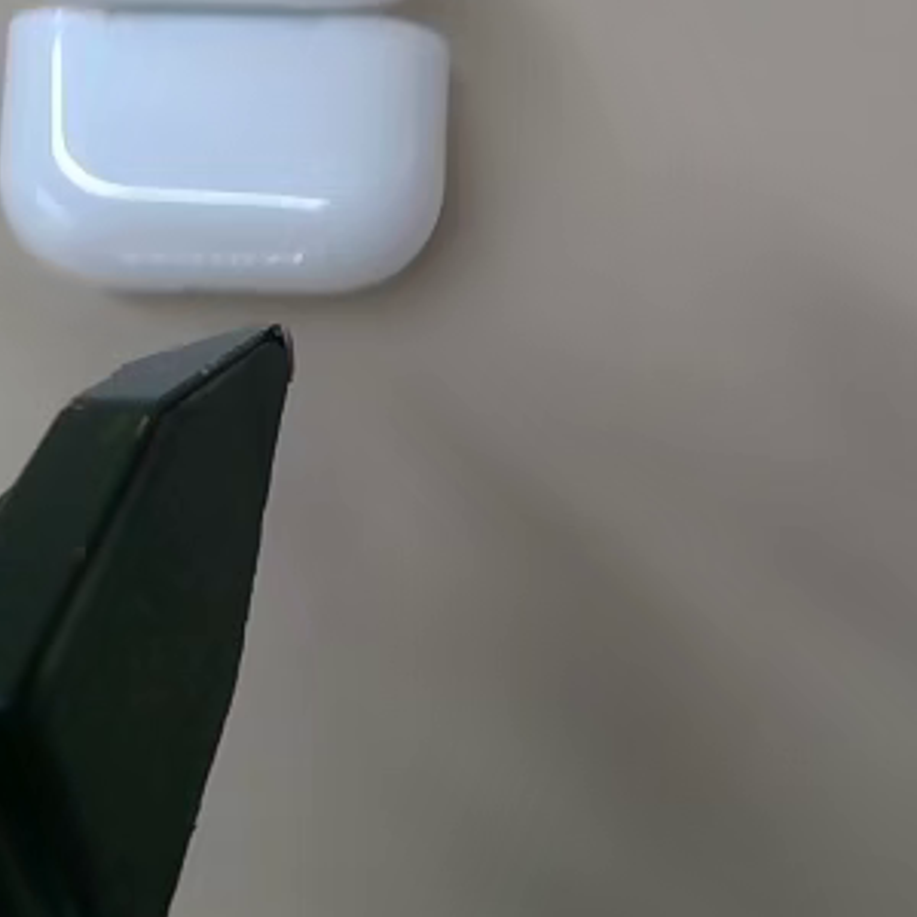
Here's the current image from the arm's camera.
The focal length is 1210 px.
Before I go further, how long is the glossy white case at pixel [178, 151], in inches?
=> about 1.8 in
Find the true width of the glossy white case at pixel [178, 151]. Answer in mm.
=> about 30 mm
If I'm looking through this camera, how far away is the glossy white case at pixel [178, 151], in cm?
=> about 12.7 cm
